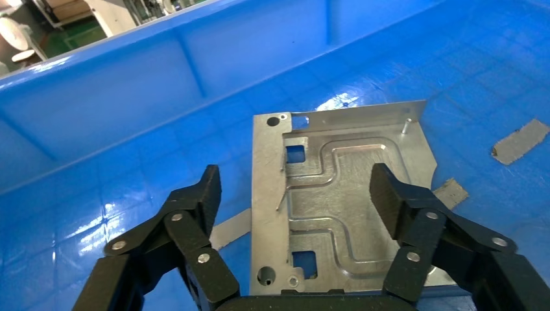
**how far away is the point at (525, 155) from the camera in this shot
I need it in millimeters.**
About 215 mm.

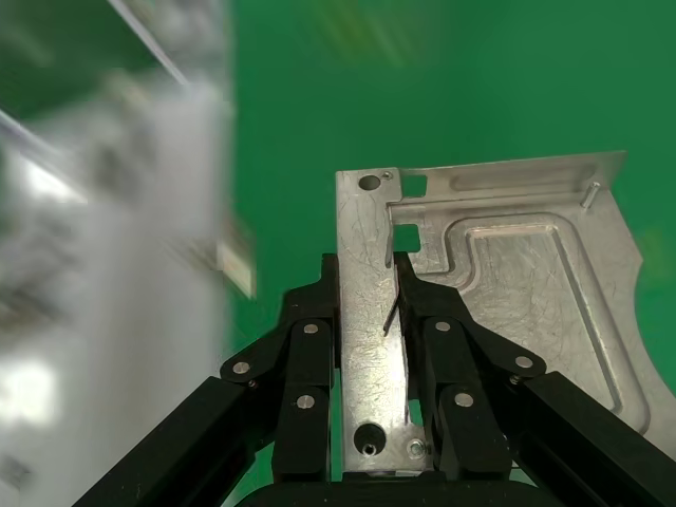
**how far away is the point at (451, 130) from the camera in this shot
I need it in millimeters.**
About 361 mm.

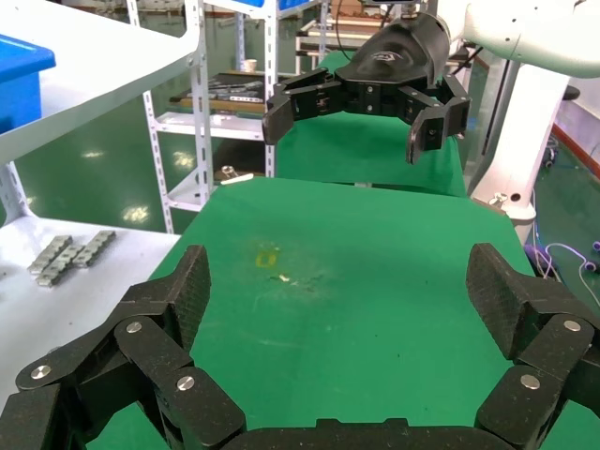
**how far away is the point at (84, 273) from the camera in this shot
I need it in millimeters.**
About 711 mm.

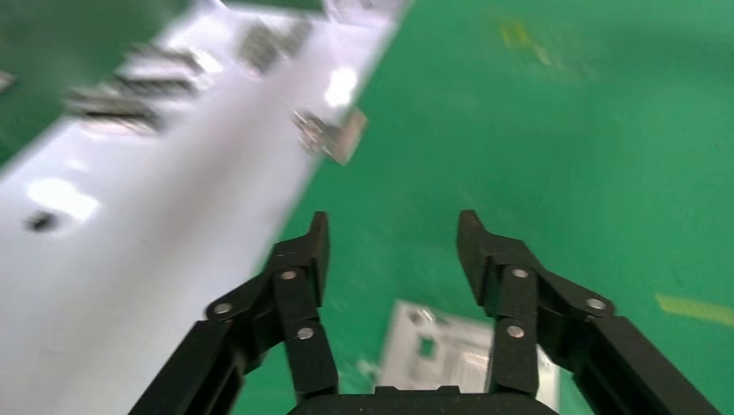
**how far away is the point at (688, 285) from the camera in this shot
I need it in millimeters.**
About 264 mm.

